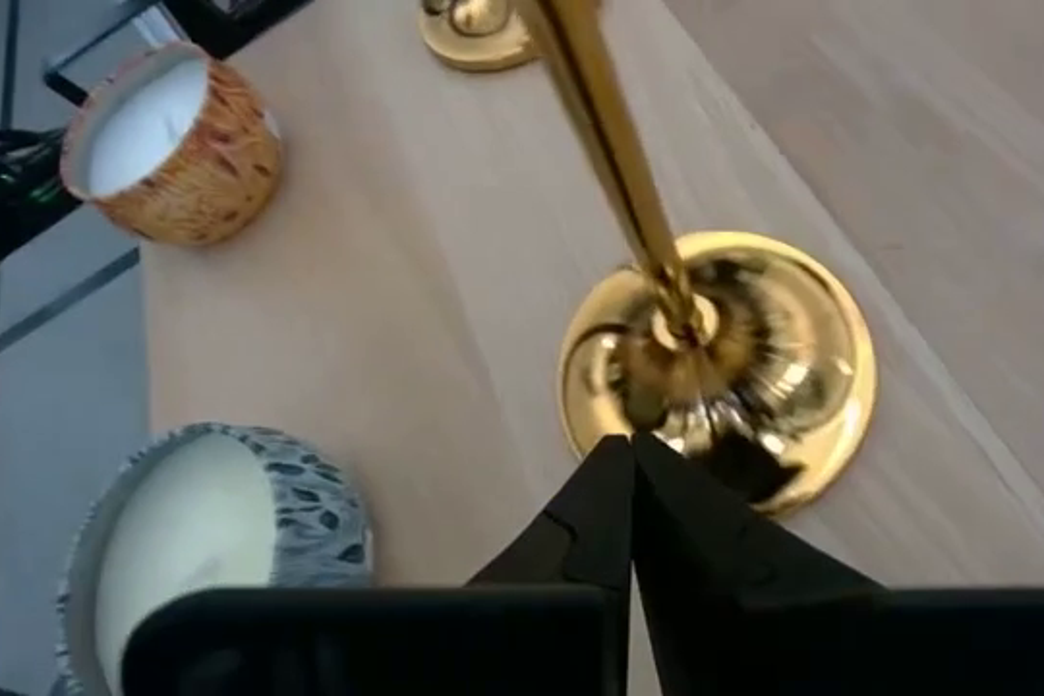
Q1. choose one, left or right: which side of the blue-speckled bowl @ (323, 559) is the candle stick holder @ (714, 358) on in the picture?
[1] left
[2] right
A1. 2

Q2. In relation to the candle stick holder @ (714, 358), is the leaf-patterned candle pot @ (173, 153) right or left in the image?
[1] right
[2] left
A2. 2

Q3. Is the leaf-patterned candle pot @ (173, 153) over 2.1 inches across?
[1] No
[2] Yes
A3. 2

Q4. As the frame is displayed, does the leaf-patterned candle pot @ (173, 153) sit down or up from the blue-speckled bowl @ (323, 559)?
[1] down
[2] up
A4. 2

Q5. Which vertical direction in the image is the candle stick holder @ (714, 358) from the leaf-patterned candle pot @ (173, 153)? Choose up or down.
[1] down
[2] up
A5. 1

